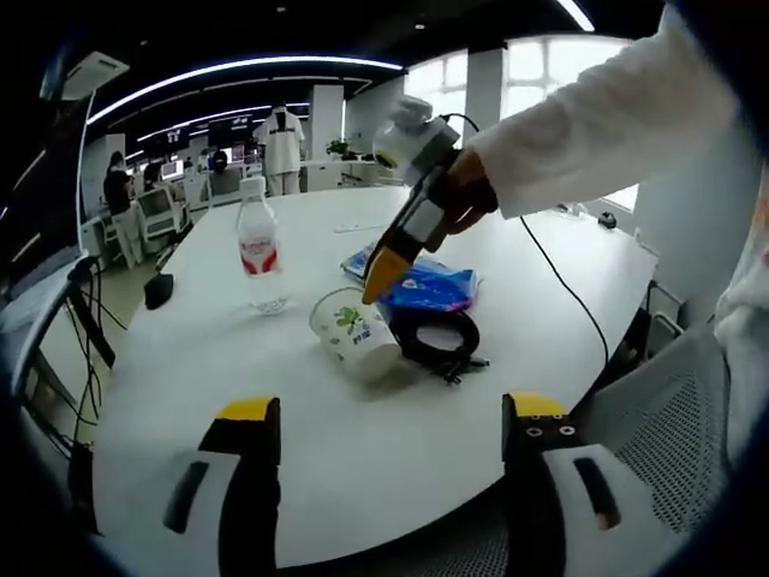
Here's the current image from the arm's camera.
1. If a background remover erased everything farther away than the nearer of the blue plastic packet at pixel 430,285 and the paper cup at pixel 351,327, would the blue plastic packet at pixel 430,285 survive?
No
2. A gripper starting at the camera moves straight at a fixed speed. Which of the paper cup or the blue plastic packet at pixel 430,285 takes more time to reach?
The blue plastic packet
